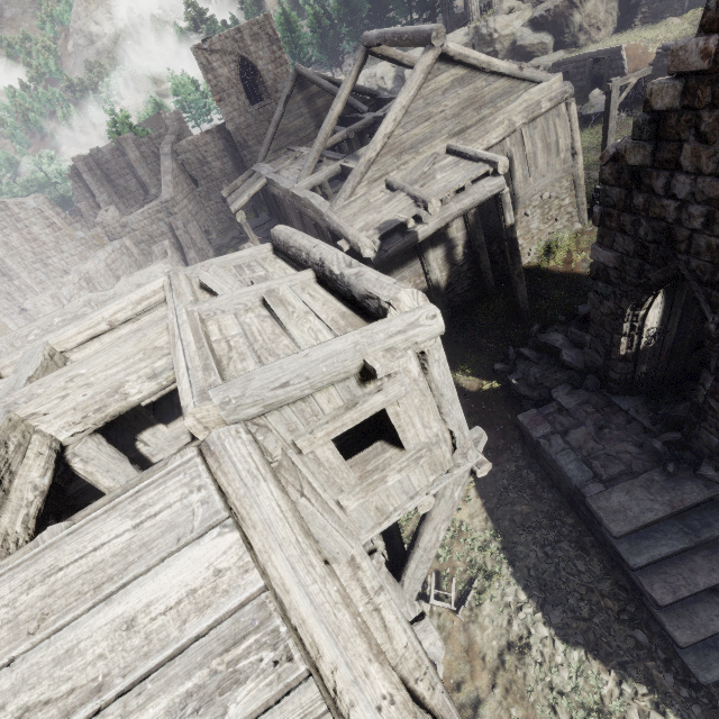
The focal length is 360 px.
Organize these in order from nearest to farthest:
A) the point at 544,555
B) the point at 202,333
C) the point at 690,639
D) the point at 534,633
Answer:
1. the point at 202,333
2. the point at 690,639
3. the point at 534,633
4. the point at 544,555

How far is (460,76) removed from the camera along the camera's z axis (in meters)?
10.5

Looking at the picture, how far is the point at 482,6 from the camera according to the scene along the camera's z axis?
35344mm

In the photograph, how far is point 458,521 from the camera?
31.6 feet

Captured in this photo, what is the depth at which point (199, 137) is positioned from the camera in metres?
28.4

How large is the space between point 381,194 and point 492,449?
27.4ft

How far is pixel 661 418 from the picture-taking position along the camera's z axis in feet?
27.4

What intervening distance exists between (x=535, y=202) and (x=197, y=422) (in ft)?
48.5

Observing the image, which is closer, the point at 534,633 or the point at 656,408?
the point at 534,633

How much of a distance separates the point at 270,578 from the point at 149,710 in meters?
1.01

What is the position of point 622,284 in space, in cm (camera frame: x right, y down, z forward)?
(551, -156, 752)

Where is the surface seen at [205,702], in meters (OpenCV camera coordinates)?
(-0.98, 2.18, 2.29)

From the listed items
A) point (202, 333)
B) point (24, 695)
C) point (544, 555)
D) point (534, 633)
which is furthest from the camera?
point (544, 555)

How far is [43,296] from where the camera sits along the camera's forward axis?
19.8 m

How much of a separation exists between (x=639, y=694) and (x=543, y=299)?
1079 cm

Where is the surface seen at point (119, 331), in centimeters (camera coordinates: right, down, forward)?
(-432, -50, 648)

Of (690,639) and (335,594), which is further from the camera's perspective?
(690,639)

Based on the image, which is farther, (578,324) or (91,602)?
(578,324)

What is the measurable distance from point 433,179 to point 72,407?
405 inches

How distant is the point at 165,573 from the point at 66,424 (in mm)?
3234

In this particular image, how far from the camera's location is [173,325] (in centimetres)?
454

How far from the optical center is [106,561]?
2.66 m

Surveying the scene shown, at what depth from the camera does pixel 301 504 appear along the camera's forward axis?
377 centimetres
